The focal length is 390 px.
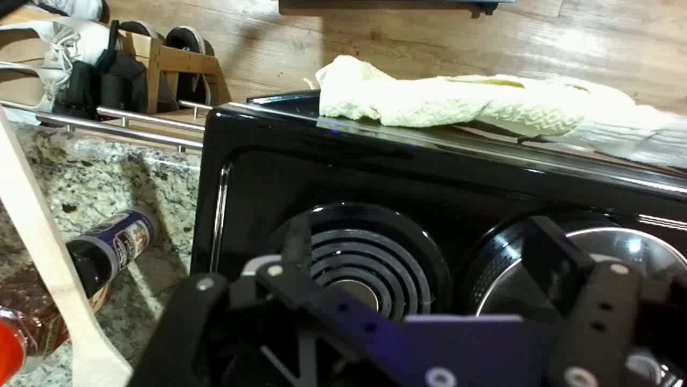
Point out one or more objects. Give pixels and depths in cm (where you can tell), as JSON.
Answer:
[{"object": "coil burner", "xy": [375, 263], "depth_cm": 34.0}, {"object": "stove", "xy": [301, 171], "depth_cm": 32.8}, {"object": "glass-lidded pan", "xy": [651, 244]}]

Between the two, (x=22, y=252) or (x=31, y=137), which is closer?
(x=31, y=137)

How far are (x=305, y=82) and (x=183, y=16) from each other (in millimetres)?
381

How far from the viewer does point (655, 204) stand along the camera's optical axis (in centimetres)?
33.6

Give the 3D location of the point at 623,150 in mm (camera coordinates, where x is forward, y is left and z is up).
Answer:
(412, -291, 46)

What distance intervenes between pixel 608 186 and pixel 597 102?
9.7 centimetres

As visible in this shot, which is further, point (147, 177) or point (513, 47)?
point (513, 47)

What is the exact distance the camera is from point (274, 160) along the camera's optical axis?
324 millimetres

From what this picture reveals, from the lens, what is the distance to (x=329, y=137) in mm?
316

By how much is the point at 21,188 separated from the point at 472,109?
364mm

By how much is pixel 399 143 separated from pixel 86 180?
0.303 m

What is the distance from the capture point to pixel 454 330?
0.305 feet

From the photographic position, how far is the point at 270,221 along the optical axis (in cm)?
33.9

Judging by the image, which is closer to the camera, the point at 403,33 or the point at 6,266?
the point at 6,266

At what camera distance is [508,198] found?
339 millimetres

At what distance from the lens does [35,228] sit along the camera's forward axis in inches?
10.54

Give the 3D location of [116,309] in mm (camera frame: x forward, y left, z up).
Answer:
(418, 243, -122)

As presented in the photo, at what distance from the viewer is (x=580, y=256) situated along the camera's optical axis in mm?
128
